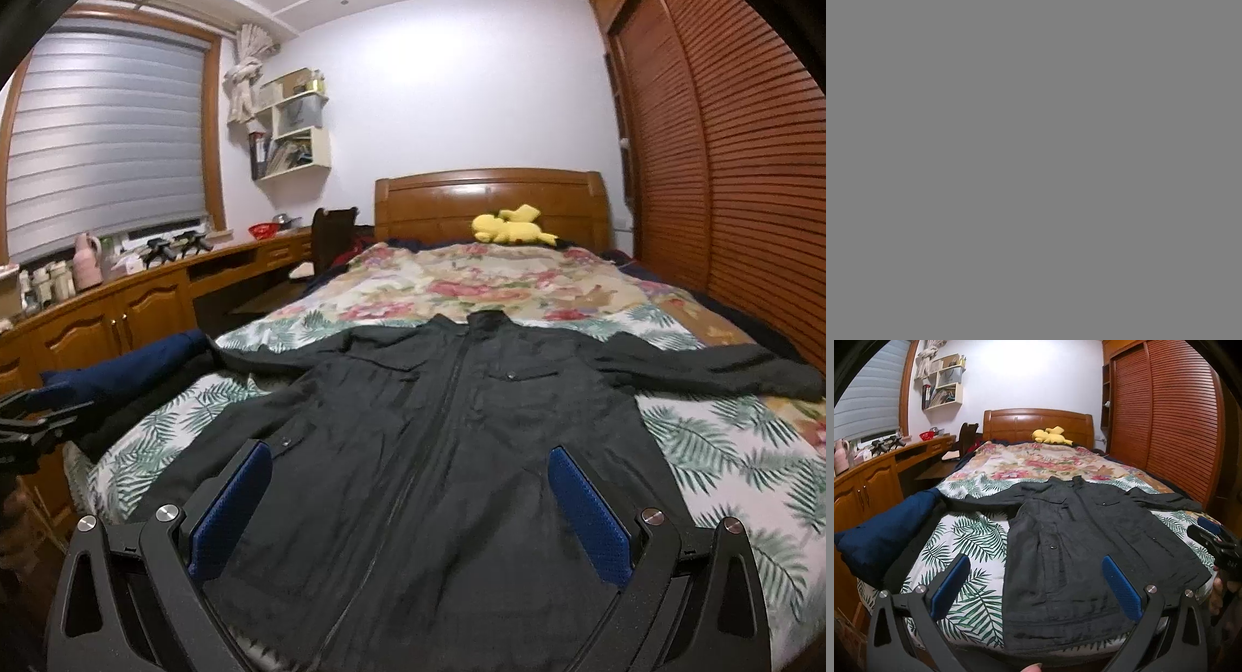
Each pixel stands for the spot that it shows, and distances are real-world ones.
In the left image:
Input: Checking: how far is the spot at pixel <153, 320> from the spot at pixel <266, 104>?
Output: 191 centimeters
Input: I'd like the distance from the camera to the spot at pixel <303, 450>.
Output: 35 centimeters
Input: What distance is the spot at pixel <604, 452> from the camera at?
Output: 30 centimeters
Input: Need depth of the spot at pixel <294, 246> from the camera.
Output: 202 centimeters
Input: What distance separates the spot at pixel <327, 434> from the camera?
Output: 38 centimeters
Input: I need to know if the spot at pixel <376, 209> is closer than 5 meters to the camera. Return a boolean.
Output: True
